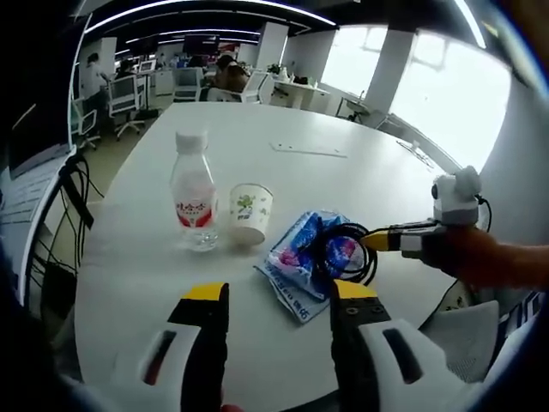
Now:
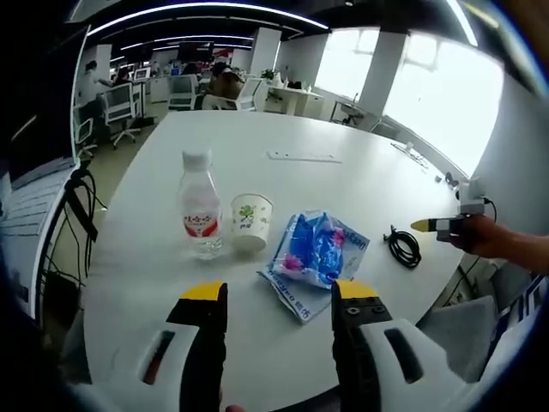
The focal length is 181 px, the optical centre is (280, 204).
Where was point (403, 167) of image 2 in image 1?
[409, 166]
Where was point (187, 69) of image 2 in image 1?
[192, 62]
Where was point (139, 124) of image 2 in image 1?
[143, 116]
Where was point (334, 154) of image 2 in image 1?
[339, 149]
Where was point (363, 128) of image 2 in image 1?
[369, 125]
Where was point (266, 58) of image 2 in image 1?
[272, 53]
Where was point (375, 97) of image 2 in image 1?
[381, 95]
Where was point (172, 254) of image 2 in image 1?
[166, 245]
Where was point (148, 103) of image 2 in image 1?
[153, 95]
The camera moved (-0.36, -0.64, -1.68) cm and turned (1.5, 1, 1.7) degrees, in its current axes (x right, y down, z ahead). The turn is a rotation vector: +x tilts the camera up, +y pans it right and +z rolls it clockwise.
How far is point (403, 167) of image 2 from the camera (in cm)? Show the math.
Match in image 1: (409, 166)
Lens distortion: too large to triangulate
Depth ~ 87.3 cm
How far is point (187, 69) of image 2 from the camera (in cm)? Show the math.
Match in image 1: (192, 62)
Lens distortion: too large to triangulate
Depth ~ 186.7 cm
